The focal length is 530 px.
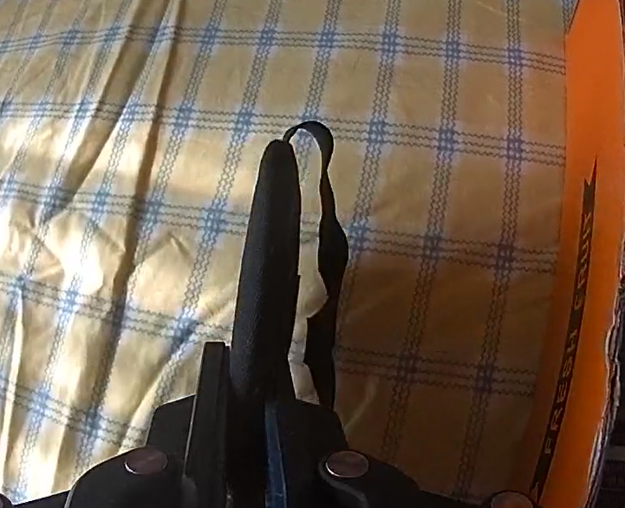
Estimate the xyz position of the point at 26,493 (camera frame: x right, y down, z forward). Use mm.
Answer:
(-112, 99, 178)

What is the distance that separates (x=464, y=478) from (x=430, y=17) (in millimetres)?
190

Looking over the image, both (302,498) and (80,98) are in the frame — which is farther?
(80,98)

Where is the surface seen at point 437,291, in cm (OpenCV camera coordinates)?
(4.5, 1.4, 19.0)

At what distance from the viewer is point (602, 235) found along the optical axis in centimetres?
12.7

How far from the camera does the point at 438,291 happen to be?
0.190 meters

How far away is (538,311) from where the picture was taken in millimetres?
182

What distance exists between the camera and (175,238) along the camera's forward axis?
0.210 metres

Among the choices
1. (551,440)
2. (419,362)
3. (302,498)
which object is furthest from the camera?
(419,362)

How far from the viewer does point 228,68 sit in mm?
229

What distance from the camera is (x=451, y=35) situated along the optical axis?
21.7 cm

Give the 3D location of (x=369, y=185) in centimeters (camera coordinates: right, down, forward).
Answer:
(2.2, -2.6, 20.5)

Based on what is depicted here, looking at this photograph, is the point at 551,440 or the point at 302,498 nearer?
the point at 302,498

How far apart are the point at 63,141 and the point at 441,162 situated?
16.9 centimetres

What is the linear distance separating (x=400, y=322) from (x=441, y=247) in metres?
0.032

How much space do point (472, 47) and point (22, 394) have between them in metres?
0.240

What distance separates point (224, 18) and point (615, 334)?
21.4cm

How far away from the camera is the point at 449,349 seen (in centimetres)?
18.4

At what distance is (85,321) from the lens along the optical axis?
201mm

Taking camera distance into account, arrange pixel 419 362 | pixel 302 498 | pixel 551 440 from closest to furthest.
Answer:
pixel 302 498, pixel 551 440, pixel 419 362

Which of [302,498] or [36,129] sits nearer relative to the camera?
[302,498]

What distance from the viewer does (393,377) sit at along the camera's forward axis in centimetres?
18.4

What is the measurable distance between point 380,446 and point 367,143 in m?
0.115
